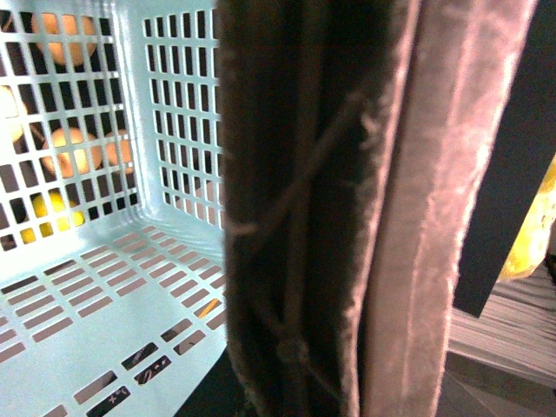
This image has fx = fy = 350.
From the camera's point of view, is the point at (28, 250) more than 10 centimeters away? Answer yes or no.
Yes.
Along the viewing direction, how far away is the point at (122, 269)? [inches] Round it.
12
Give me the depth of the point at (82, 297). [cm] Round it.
27
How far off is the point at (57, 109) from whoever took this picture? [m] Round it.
0.26
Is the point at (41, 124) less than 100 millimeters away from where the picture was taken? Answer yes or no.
No.
